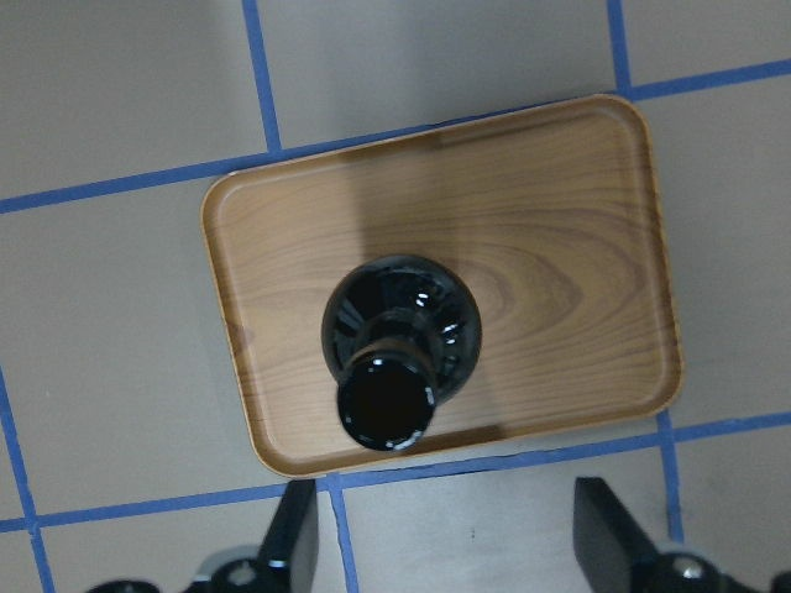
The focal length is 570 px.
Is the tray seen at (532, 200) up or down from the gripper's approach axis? up
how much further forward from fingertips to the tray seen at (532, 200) 24.6 centimeters
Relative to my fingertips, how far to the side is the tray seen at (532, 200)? 7.9 centimeters to the right
